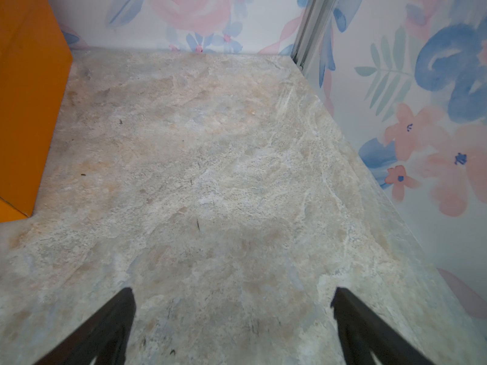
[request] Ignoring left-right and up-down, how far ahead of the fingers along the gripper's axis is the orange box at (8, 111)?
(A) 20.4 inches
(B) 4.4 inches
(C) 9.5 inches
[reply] B
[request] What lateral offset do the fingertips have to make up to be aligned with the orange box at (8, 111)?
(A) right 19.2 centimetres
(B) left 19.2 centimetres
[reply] B
